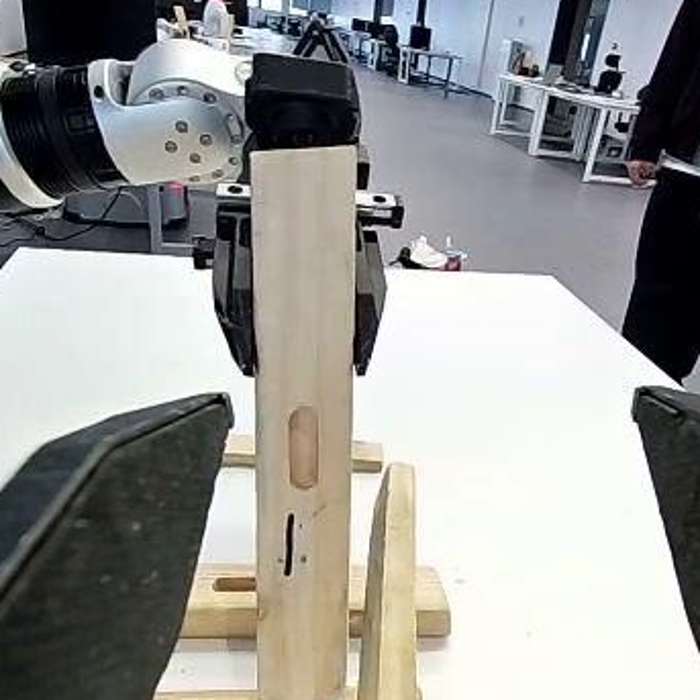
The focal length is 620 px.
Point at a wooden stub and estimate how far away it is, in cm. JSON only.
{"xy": [305, 217], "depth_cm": 21.6}
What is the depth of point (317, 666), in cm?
24.9
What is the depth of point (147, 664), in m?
0.07
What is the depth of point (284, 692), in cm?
24.9
